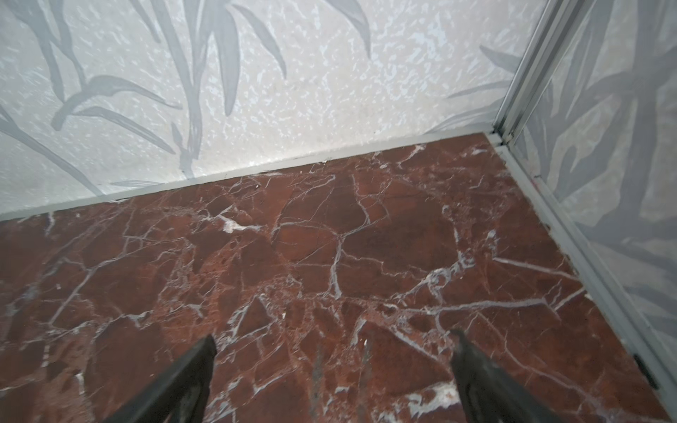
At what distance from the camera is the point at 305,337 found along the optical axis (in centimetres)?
27.9

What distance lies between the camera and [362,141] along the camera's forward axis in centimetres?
45.5

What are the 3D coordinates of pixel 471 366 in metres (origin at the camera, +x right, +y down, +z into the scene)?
(0.047, 0.048, 0.080)

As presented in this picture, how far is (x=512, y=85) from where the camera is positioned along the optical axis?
0.378 m

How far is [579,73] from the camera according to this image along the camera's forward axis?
308mm

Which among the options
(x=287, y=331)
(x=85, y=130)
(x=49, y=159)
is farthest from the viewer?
(x=49, y=159)

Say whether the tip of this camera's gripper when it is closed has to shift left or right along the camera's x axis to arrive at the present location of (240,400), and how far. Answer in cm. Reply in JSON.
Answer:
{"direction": "left", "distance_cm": 9.5}

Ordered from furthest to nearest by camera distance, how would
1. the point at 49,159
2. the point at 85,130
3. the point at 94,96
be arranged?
the point at 49,159 > the point at 85,130 > the point at 94,96

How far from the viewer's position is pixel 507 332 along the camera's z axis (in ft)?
0.818

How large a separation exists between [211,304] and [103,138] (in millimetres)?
341

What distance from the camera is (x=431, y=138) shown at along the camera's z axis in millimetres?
423

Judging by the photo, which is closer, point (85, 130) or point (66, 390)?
point (66, 390)

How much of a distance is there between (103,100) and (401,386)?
540 mm

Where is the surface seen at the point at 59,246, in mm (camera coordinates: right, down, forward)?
(-477, 54, 421)

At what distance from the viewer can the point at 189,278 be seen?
34.4 centimetres

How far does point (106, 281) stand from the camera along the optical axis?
365 millimetres

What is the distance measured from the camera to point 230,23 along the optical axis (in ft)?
0.991

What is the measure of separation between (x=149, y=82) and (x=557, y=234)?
23.13 inches

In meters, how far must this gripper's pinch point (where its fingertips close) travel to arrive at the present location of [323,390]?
0.197

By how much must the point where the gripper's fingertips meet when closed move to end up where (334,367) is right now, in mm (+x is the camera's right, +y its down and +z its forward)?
(6, 106, 163)

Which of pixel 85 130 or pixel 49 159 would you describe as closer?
pixel 85 130

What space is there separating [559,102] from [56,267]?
817mm

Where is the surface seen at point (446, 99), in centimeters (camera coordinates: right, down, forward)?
(19.8, -18.0, 40.3)

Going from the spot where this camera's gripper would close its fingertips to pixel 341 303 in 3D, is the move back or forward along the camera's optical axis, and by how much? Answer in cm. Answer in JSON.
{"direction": "forward", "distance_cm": 19.7}

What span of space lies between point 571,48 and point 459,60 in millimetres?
131

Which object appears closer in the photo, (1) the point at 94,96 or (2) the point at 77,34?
(2) the point at 77,34

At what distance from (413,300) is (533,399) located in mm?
227
